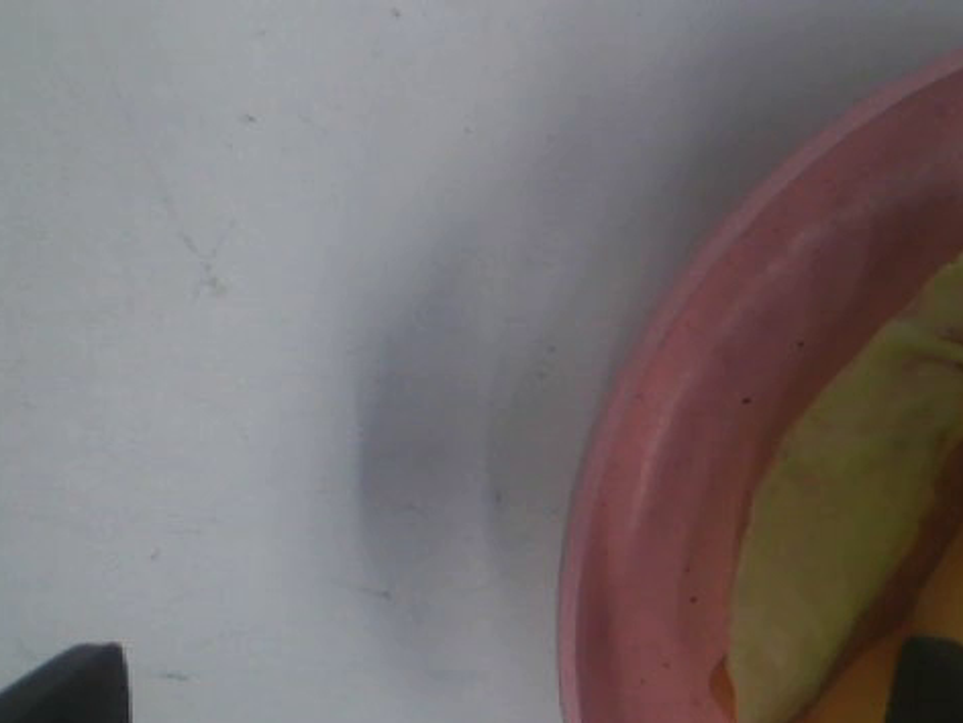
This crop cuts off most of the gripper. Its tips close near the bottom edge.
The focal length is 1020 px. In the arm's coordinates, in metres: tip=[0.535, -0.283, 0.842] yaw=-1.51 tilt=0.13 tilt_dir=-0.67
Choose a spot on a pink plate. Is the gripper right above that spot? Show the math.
Pink plate: pixel (653, 532)
Going straight down, the gripper lands at: (464, 487)
Offset right in the picture ≈ 0.038 m
Offset up in the picture ≈ -0.008 m
Picture right, in the arm's axes = (cos(yaw), sin(yaw)) = (cos(-1.51), sin(-1.51)) = (0.061, -0.998)
Picture up, in the arm's axes = (-sin(yaw), cos(yaw)) = (0.998, 0.061)
Move = offset right · picture right + offset up · picture up = 0.038 · (0.061, -0.998) + (-0.008) · (0.998, 0.061) = (-0.006, -0.038) m
Goal = tip + move = (0.535, -0.283) + (-0.006, -0.038) = (0.529, -0.321) m
Length of the move = √((-0.006)² + (-0.038)²) = 0.038 m
Lined up (within 0.02 m)? 0.038 ≥ 0.02, so no
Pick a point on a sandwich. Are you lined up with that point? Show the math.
Sandwich: pixel (878, 468)
Going straight down, the gripper lands at: (464, 487)
Offset right in the picture ≈ 0.076 m
Offset up in the picture ≈ 0.008 m
Picture right, in the arm's axes = (cos(yaw), sin(yaw)) = (cos(-1.51), sin(-1.51)) = (0.061, -0.998)
Picture up, in the arm's axes = (-sin(yaw), cos(yaw)) = (0.998, 0.061)
Move = offset right · picture right + offset up · picture up = 0.076 · (0.061, -0.998) + 0.008 · (0.998, 0.061) = (0.013, -0.075) m
Goal = tip + move = (0.535, -0.283) + (0.013, -0.075) = (0.548, -0.358) m
Length of the move = √(0.013² + (-0.075)²) = 0.076 m
Lined up (within 0.02 m)? 0.076 ≥ 0.02, so no
